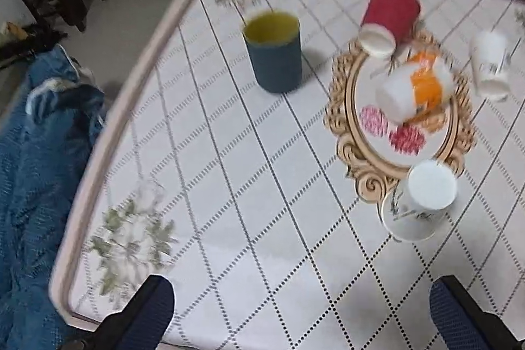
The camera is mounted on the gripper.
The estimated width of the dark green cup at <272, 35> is 7 centimetres.
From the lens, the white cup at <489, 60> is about 41 centimetres away.
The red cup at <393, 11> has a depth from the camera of 44 centimetres.
